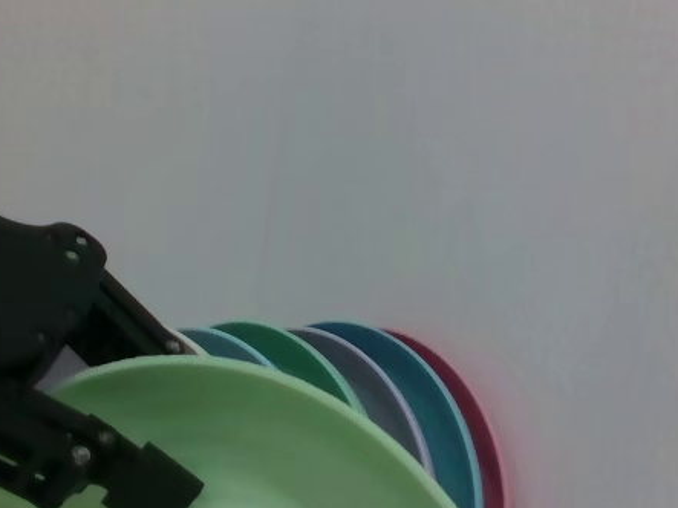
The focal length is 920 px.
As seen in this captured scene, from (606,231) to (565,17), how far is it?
0.348 ft

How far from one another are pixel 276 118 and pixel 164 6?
0.460 ft

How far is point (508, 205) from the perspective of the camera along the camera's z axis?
47.2 centimetres

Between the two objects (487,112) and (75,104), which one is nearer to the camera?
(487,112)

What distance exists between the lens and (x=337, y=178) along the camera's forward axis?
1.790ft

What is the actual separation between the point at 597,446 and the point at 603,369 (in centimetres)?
3.6

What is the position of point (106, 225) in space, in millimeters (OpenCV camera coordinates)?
(-171, -21, 678)

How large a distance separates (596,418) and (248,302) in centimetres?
23.9

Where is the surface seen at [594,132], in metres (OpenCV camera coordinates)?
(0.120, -0.057, 0.446)

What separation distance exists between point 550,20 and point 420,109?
84mm

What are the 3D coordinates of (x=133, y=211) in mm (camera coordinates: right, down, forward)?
(-147, -30, 662)

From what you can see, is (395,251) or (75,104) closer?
(395,251)

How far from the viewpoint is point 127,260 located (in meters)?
0.662

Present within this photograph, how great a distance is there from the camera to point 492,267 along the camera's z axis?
1.560 feet

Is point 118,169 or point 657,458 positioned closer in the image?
point 657,458

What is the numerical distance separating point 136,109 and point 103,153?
1.82 inches

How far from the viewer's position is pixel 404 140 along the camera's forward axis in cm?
51.5

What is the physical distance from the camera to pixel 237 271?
0.595 meters

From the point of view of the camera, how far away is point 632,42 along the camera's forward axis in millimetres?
436

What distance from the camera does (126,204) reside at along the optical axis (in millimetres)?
668

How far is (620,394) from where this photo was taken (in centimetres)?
42.9
